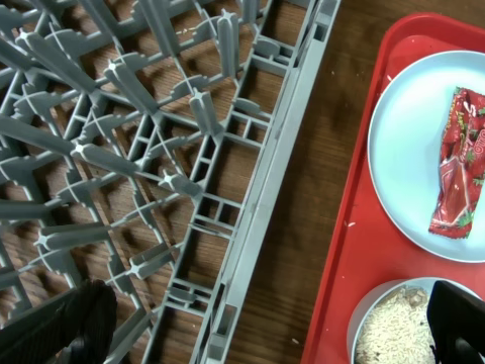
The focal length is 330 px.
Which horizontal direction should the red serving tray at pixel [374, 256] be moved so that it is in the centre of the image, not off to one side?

left

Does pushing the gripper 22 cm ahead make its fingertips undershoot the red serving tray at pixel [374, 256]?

no

